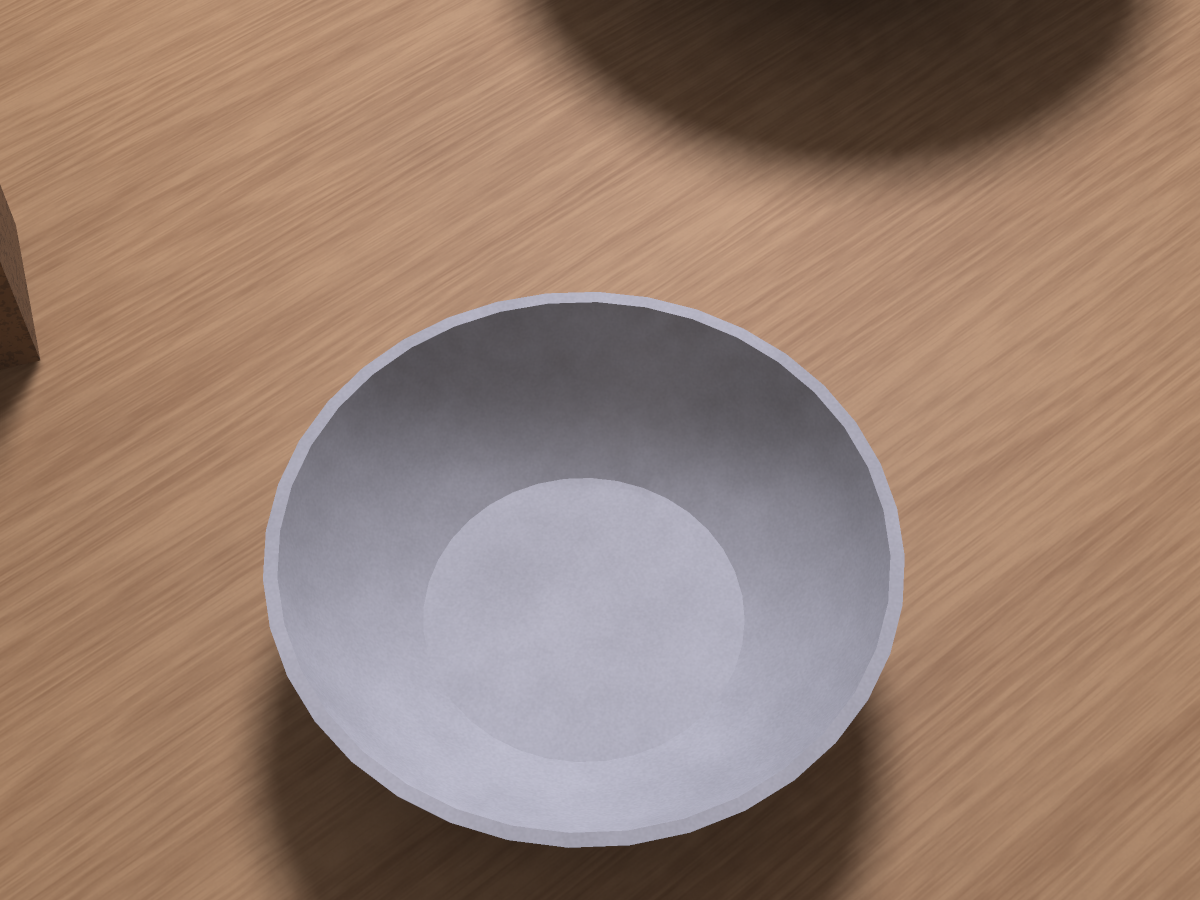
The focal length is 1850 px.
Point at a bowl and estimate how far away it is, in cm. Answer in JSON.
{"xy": [583, 569], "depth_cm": 42.3}
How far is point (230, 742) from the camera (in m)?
0.403
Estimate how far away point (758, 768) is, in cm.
37.6
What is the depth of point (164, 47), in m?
0.519
